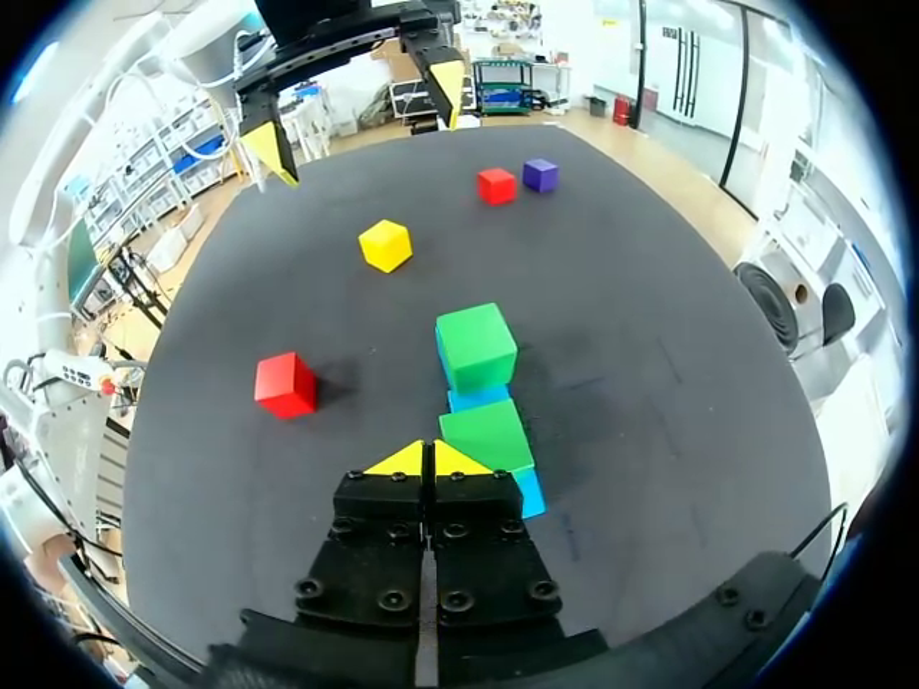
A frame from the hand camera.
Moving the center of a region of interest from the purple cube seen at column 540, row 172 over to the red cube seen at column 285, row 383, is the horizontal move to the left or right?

left

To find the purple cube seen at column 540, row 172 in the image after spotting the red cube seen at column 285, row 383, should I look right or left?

right

